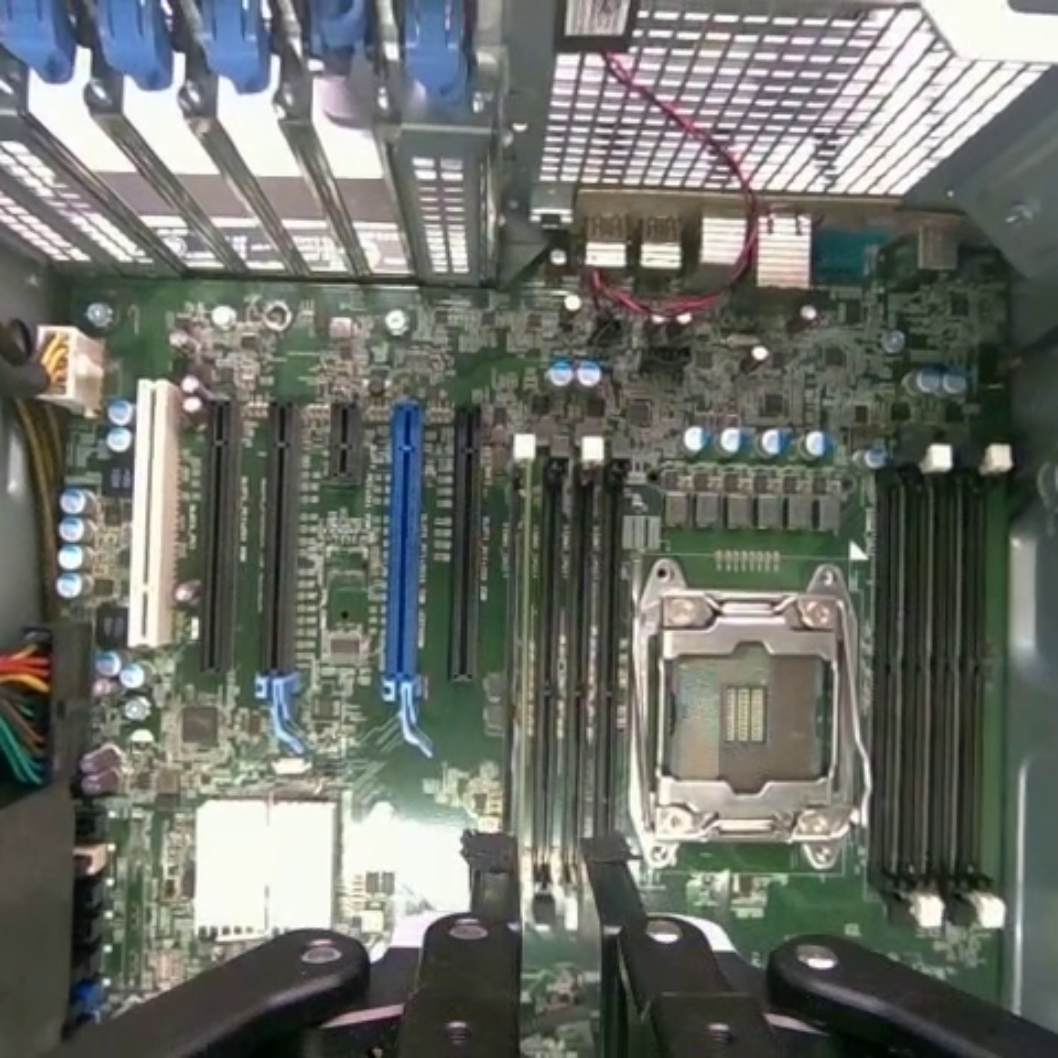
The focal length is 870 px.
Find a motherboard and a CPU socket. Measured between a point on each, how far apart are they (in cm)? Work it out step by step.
Motherboard: at (430, 567), depth ≈ 29.6 cm
CPU socket: at (750, 750), depth ≈ 29.4 cm
Gap in the image plane ≈ 12.5 cm
Depth gap = 29.6 - 29.4 = 0.2 cm
Total distance = sqrt(gap in the image plane^2 + depth gap^2) = sqrt(12.5^2 + 0.2^2) = 12.5 cm
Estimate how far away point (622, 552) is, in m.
0.30
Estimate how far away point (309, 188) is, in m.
0.22
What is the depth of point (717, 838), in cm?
29.0
